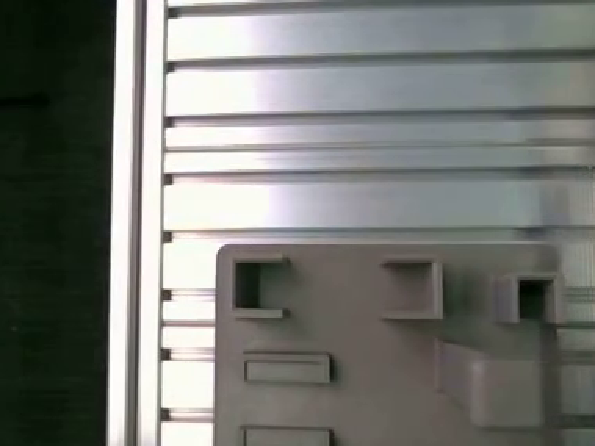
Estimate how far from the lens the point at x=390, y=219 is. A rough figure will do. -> 17 in, roughly.
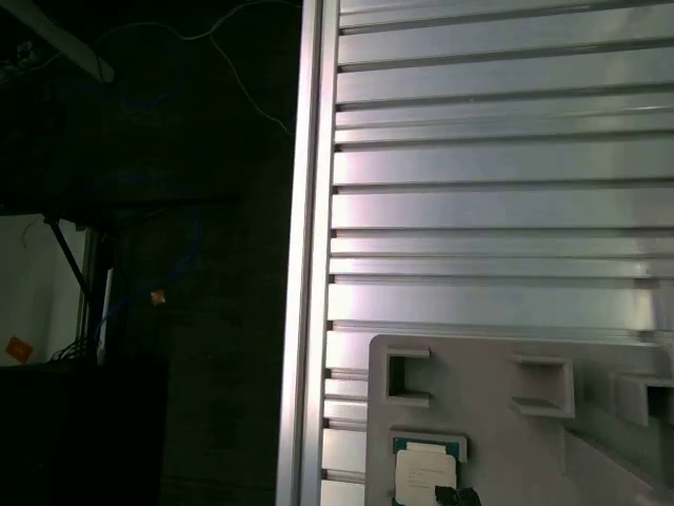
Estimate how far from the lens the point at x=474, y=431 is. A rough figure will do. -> 13 in, roughly.
